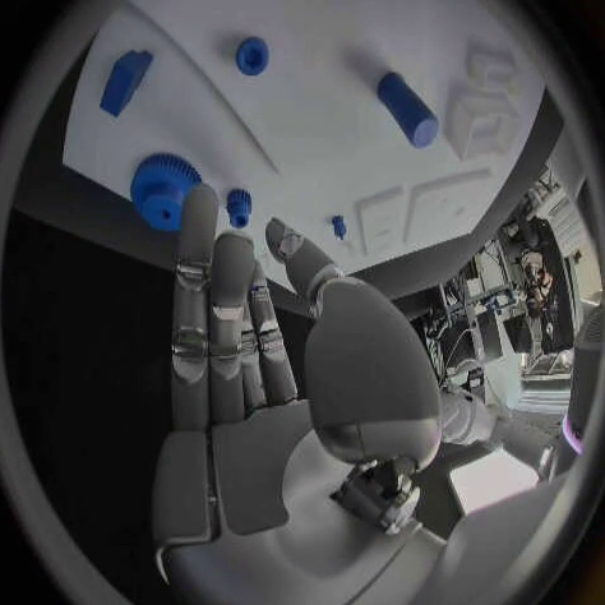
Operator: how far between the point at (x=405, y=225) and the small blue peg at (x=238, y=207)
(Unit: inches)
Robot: 8.0 in
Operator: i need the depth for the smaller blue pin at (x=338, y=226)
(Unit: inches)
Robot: 6.9 in
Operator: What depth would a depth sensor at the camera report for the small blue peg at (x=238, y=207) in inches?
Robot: 4.6 in
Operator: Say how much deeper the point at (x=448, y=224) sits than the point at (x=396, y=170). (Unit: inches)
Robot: 3.0 in
